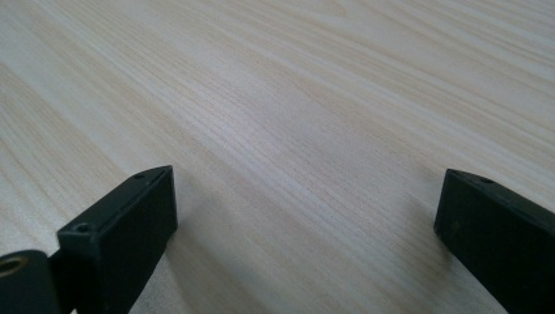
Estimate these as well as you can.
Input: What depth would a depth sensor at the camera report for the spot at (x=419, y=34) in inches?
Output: 5.7 inches
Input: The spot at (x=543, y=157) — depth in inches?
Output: 4.4 inches
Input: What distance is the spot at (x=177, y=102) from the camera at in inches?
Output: 4.9 inches
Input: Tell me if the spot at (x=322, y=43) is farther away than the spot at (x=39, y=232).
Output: Yes
